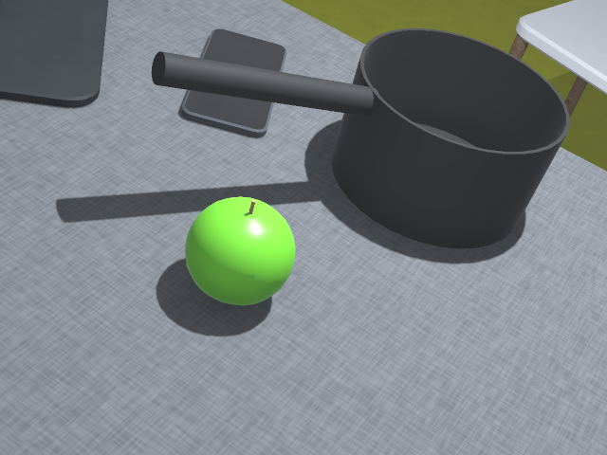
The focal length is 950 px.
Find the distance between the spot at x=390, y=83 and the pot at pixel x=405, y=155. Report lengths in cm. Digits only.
14
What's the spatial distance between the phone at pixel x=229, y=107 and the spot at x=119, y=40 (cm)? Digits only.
13
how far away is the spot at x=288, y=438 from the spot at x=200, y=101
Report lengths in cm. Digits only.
33
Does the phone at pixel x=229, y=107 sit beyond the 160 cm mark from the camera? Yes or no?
no
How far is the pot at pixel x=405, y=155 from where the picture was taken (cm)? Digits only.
69
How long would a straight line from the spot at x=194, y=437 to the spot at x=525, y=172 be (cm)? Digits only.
32
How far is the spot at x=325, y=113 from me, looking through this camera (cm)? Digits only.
84
